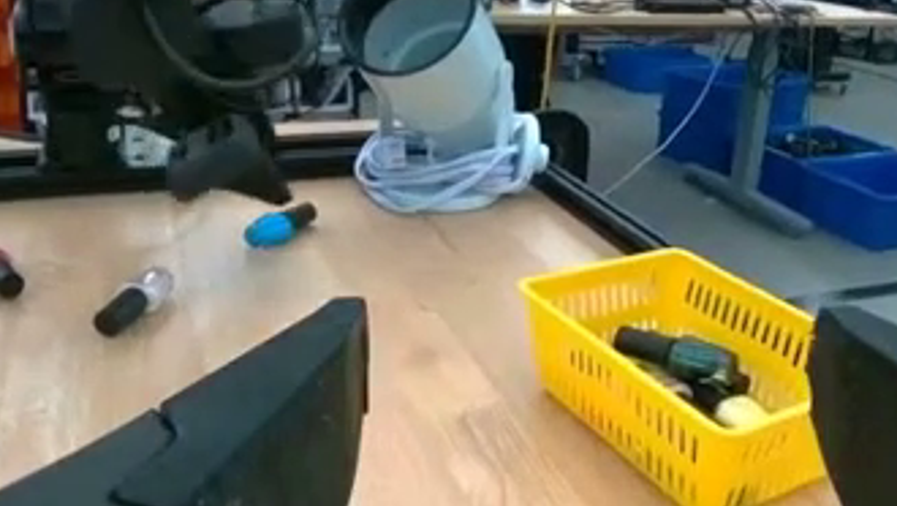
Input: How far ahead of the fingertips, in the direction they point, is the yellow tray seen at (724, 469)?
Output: 187 millimetres
